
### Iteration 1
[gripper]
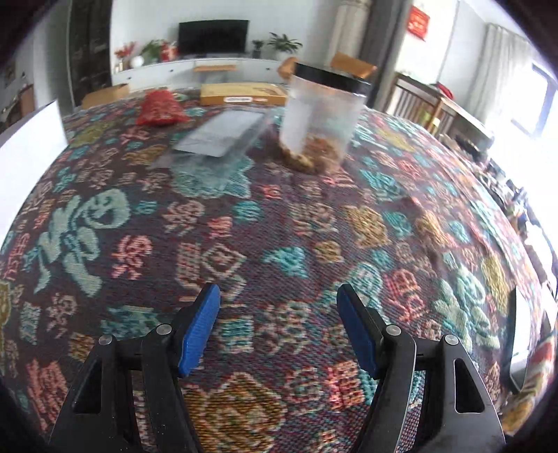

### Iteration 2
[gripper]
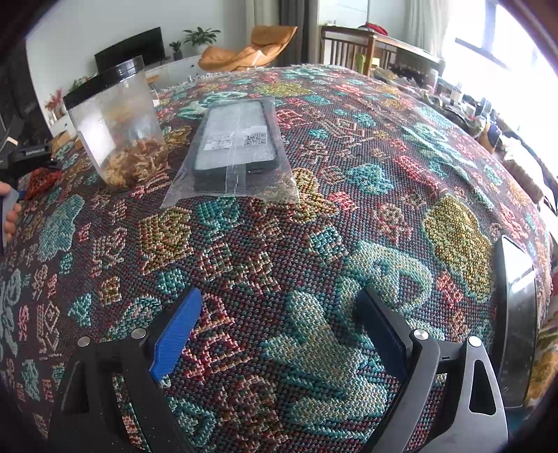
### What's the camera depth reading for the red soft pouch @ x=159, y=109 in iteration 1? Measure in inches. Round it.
The camera is 10 inches from the red soft pouch @ x=159, y=109 in iteration 1.

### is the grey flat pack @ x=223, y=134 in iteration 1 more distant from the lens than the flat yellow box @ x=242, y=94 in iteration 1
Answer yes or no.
no

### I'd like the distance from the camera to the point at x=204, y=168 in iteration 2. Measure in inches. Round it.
It's 7 inches away.

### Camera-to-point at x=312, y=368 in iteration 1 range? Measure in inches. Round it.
About 4 inches.

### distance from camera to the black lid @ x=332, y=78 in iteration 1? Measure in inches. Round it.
Close to 6 inches.

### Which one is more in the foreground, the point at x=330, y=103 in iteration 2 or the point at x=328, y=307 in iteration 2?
Pretty sure it's the point at x=328, y=307 in iteration 2.

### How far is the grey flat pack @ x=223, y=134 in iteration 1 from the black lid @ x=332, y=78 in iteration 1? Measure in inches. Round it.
Around 6 inches, point to point.

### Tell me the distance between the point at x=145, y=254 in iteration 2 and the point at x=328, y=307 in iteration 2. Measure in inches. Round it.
Around 5 inches.

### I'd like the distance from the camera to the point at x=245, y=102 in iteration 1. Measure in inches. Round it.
It's about 15 inches away.

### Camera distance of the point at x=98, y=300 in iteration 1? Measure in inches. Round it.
Estimated at 4 inches.

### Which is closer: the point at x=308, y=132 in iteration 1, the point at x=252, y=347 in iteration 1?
That's the point at x=252, y=347 in iteration 1.

